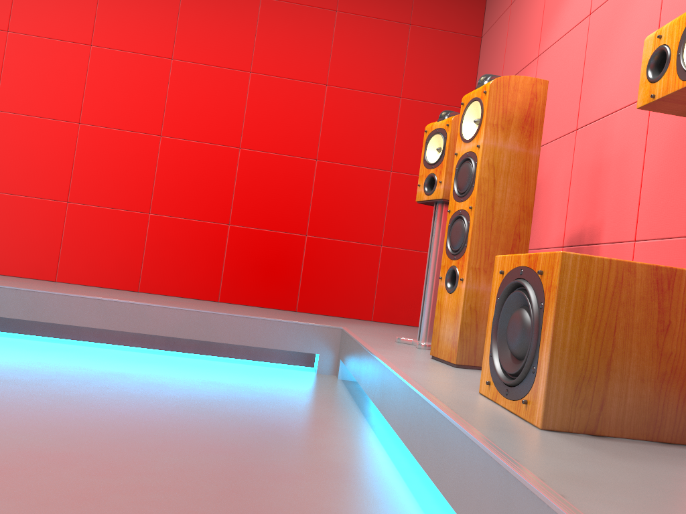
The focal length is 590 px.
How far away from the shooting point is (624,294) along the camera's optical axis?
121 cm

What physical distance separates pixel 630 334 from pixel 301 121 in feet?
9.82

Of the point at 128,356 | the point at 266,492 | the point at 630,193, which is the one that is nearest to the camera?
the point at 266,492

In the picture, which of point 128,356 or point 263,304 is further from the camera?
point 263,304

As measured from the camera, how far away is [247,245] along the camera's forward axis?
382cm

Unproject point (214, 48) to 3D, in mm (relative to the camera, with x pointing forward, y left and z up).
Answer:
(3825, 826, 1343)

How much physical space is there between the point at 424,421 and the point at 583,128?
1624 millimetres

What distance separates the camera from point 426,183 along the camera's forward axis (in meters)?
2.65

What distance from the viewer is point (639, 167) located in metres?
2.02

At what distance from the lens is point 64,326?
3.11 metres

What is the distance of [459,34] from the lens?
13.2 feet

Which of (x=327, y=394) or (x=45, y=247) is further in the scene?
(x=45, y=247)

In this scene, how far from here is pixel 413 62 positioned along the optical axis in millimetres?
3973

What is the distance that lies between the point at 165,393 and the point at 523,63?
2470 millimetres

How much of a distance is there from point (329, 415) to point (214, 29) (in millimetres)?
2752

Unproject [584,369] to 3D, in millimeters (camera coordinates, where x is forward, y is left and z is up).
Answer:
(1193, -485, -225)

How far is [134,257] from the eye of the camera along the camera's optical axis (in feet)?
12.3

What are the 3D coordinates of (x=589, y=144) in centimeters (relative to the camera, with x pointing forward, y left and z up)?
(238, -99, 45)

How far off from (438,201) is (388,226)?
1.37 meters

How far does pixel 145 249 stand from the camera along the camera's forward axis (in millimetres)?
3742

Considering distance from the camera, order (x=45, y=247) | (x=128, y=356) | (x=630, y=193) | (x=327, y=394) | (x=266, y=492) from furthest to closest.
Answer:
1. (x=45, y=247)
2. (x=128, y=356)
3. (x=327, y=394)
4. (x=630, y=193)
5. (x=266, y=492)

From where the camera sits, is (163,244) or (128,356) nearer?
(128,356)

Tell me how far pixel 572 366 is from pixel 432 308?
1416 mm
